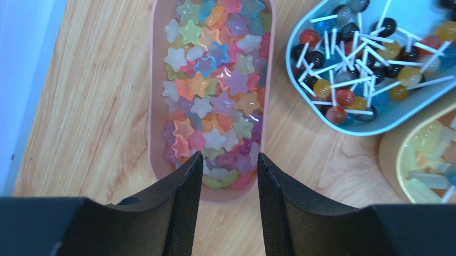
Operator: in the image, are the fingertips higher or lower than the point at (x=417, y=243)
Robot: In the image, the fingertips appear higher than the point at (x=417, y=243).
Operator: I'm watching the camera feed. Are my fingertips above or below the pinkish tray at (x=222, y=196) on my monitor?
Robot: In the image, the fingertips are above the pinkish tray at (x=222, y=196).
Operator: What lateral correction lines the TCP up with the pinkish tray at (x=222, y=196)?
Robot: Roughly 0.7 cm left.
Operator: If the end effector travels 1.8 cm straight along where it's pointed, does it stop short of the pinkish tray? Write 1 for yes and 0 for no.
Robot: 0
